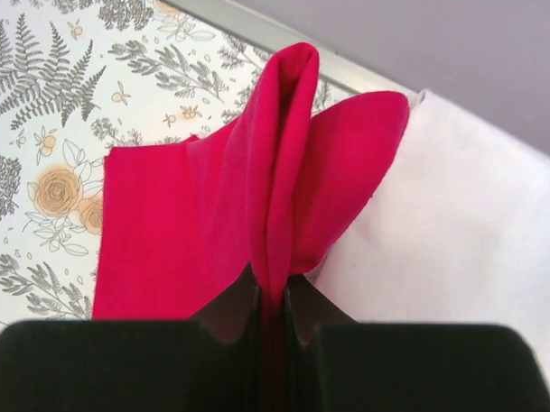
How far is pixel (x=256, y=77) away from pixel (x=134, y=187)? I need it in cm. 13.0 cm
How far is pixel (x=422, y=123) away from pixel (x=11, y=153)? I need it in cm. 32.1 cm
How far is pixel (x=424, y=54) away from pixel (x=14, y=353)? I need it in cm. 29.5 cm
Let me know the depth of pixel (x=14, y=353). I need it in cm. 3.2 cm
